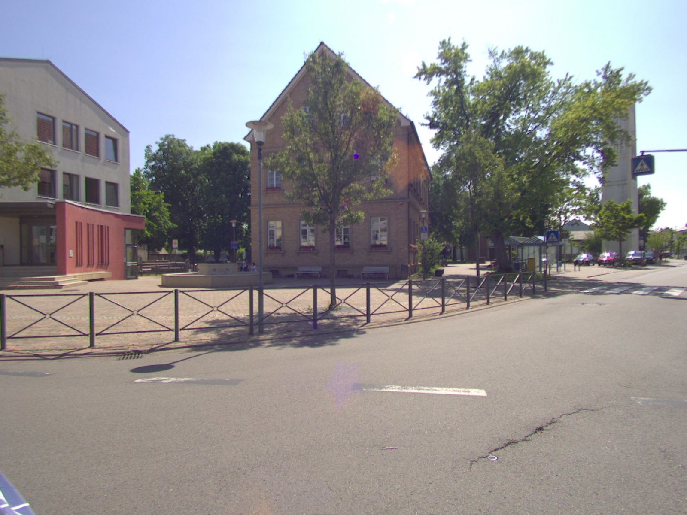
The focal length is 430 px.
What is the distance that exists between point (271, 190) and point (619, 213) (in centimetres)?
4254

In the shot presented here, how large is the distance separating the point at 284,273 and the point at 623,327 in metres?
22.6

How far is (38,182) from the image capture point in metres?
12.4

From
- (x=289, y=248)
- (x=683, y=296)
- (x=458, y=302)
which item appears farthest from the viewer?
(x=289, y=248)

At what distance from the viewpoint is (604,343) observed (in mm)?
7756

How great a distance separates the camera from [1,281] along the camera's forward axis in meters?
19.8

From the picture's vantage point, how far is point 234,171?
45.1 metres

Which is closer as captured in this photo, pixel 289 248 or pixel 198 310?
pixel 198 310

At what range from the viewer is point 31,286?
64.4 feet

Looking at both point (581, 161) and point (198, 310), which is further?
point (581, 161)

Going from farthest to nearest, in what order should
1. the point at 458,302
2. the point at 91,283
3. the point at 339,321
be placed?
the point at 91,283 → the point at 458,302 → the point at 339,321

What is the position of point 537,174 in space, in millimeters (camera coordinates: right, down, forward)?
(12017, -5005, 27109)

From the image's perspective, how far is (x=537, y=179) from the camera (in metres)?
27.1

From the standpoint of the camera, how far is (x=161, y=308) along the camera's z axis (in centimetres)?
1350

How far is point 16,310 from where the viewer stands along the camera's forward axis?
1303 cm

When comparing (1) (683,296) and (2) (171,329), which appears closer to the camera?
(2) (171,329)

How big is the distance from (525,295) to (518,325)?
8149 mm

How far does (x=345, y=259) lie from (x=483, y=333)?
65.3 feet

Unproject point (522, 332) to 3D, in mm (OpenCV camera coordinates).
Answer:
(3763, 1535, 9216)

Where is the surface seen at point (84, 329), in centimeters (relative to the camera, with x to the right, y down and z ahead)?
(-601, 163, 971)

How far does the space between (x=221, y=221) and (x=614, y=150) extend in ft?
121

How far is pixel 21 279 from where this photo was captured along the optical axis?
19941 millimetres

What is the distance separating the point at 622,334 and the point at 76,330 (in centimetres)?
1184
